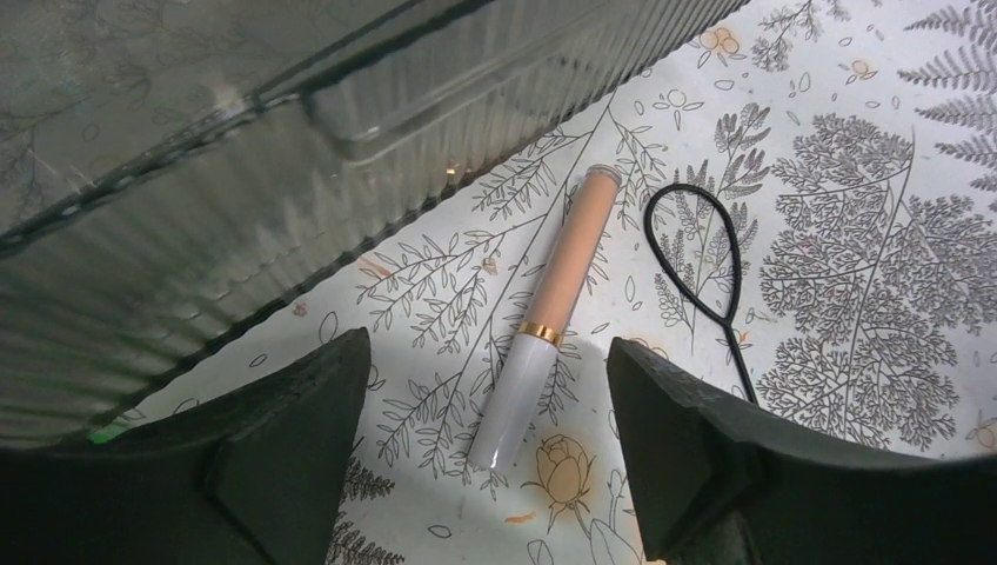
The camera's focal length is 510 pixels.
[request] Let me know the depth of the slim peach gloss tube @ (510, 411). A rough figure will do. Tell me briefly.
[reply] The z-distance from the camera to the slim peach gloss tube @ (510, 411) is 14 cm.
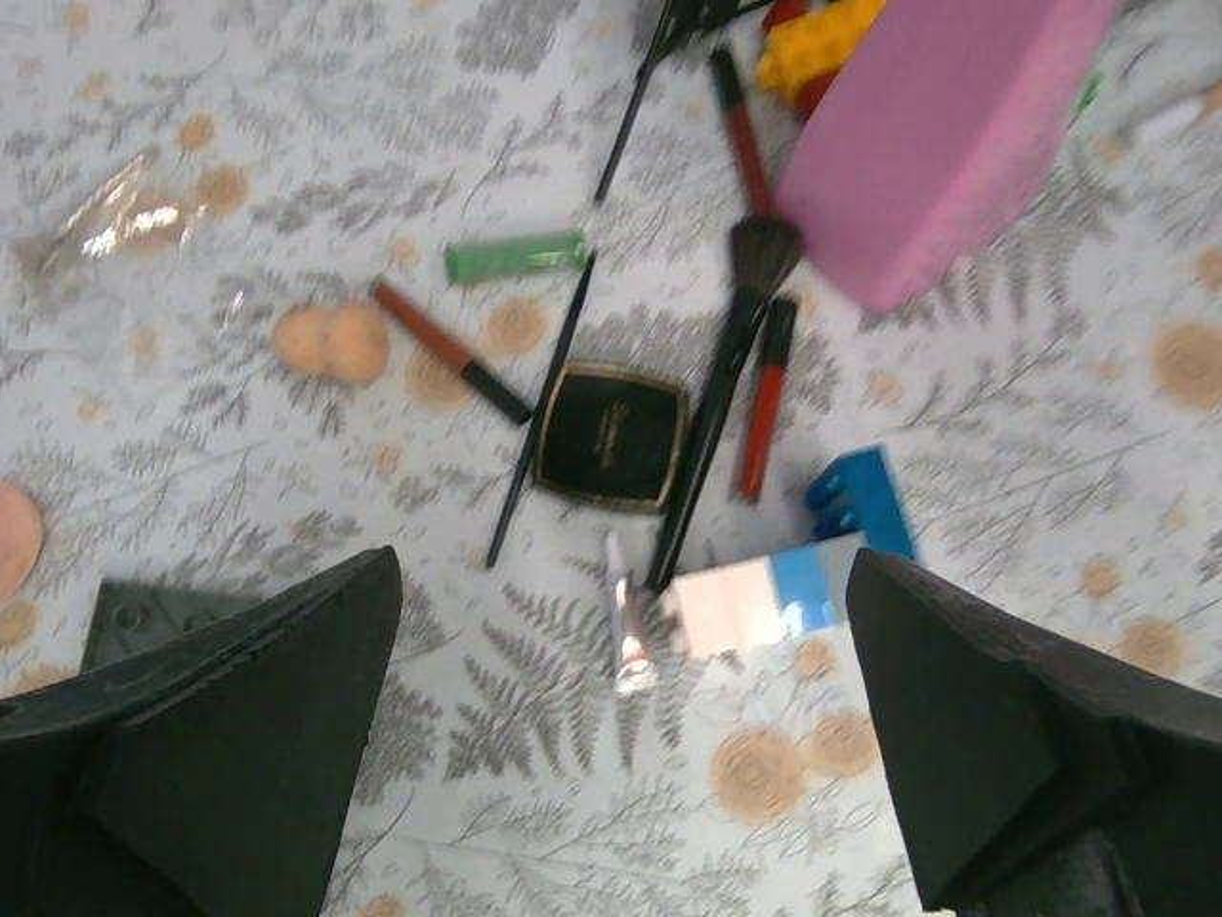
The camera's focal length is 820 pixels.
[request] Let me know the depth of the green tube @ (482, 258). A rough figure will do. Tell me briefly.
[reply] The z-distance from the camera to the green tube @ (482, 258) is 40 cm.
